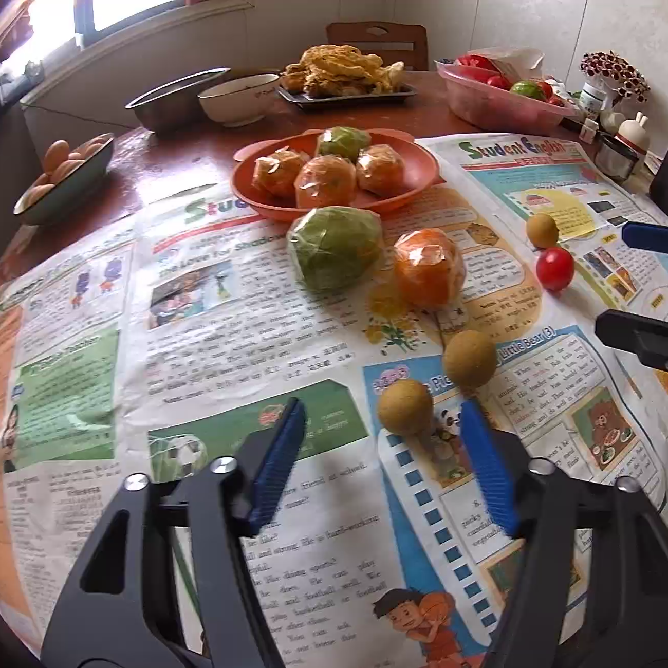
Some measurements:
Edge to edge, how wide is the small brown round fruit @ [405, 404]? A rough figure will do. 2 centimeters
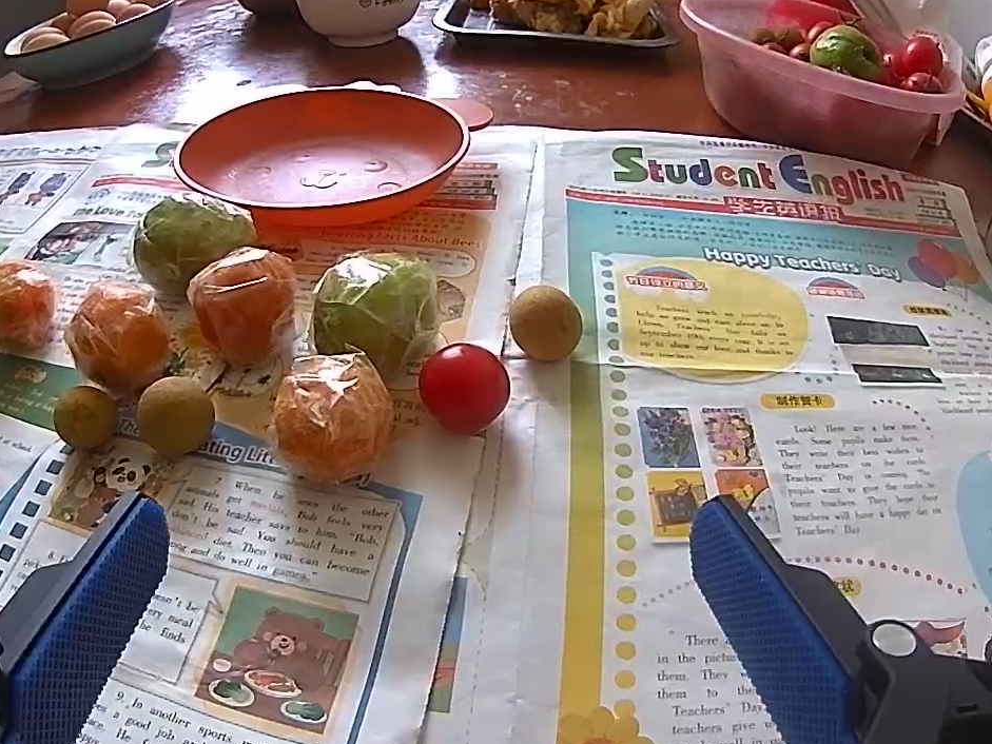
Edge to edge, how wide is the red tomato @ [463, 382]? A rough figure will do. 3 centimeters
